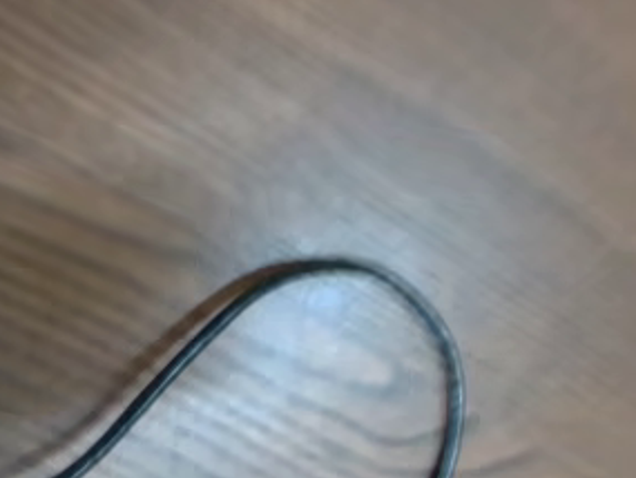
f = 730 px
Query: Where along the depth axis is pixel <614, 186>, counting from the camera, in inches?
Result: 11.4 inches
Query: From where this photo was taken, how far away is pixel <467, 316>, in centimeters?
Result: 27.2 centimeters
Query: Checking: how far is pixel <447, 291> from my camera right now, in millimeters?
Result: 269 millimeters
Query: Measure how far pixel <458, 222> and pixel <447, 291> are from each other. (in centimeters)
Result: 2.6 centimeters
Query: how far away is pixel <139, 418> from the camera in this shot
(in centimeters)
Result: 23.8 centimeters
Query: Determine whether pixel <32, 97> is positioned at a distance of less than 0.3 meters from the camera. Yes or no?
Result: Yes
